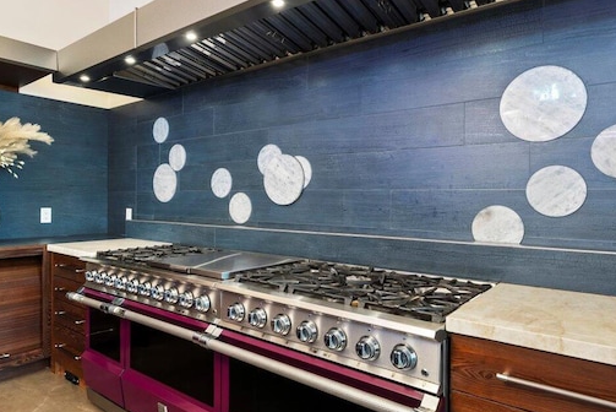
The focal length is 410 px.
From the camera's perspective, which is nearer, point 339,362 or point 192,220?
point 339,362

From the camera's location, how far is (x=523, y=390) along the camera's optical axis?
986mm

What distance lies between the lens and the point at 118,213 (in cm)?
322

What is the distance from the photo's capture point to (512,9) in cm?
157

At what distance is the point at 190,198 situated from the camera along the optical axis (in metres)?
2.69

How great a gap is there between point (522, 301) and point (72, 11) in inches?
137

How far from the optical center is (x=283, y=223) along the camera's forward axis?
7.31ft

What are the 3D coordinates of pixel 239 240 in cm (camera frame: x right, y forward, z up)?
(-40, 233, -20)

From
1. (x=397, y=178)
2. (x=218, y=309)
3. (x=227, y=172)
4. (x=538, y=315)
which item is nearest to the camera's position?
(x=538, y=315)

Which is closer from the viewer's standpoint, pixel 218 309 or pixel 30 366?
pixel 218 309

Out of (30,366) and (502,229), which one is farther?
(30,366)

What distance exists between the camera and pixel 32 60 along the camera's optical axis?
2320 millimetres

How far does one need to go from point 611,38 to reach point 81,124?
3279 millimetres

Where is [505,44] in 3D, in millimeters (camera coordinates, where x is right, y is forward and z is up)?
(740, 1582, 607)

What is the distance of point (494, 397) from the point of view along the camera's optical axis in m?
1.02

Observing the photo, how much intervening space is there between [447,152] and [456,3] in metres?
0.56

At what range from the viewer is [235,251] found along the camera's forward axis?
227 centimetres

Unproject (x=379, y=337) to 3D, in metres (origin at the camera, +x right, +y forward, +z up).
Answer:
(0.19, 1.12, -0.36)

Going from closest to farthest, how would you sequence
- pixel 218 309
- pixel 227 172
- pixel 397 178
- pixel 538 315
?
1. pixel 538 315
2. pixel 218 309
3. pixel 397 178
4. pixel 227 172

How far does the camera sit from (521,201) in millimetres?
1557

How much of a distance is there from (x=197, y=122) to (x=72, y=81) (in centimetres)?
77

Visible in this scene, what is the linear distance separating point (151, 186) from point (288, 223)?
4.28ft

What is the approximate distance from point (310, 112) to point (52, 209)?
7.10 feet
